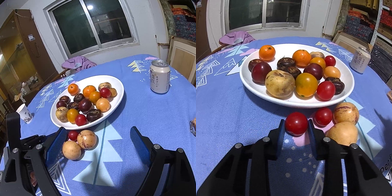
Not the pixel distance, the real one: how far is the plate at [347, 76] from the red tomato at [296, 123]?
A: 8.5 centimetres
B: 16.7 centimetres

B

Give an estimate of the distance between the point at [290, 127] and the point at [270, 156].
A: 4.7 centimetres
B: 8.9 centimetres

A

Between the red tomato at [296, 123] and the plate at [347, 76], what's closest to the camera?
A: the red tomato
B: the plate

A

